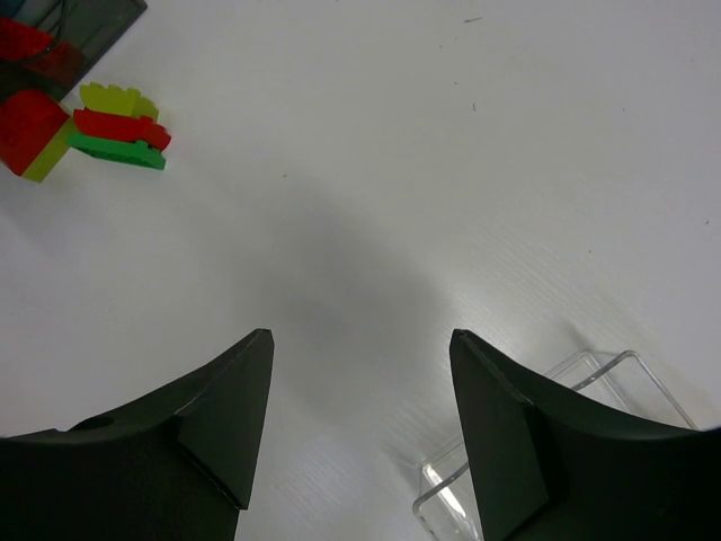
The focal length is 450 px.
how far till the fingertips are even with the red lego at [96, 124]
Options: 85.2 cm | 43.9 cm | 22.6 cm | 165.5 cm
22.6 cm
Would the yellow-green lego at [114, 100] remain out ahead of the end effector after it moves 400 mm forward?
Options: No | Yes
No
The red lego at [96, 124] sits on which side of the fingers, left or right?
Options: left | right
left
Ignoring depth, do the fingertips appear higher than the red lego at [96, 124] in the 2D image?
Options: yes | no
no
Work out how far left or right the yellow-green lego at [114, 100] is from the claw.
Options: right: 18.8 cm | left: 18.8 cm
left: 18.8 cm
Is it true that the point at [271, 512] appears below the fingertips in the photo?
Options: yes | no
yes
